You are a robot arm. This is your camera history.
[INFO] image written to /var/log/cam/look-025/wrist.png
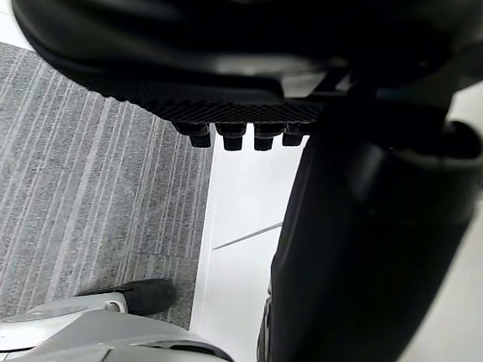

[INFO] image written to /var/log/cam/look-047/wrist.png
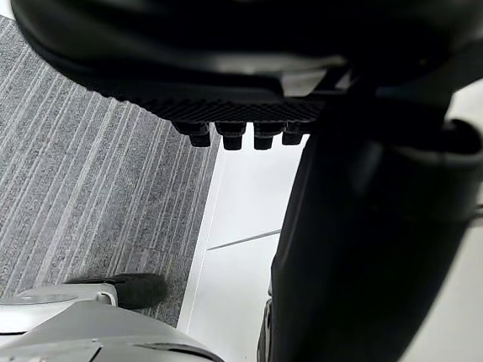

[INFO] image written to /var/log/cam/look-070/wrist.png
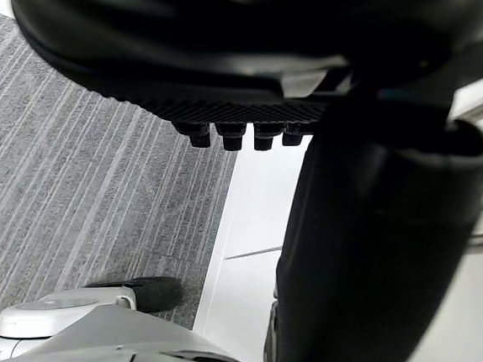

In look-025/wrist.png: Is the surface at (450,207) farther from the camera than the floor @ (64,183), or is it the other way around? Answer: floor @ (64,183)
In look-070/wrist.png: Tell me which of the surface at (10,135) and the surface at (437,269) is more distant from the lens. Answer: surface at (10,135)
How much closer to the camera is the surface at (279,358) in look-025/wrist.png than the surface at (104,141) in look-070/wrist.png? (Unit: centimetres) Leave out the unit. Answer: 53.8
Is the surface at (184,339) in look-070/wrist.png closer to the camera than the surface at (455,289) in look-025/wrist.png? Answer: no
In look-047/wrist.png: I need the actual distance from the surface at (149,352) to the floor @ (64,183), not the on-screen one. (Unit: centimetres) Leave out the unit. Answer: 57.3
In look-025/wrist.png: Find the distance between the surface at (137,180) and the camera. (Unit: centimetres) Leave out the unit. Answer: 63.3
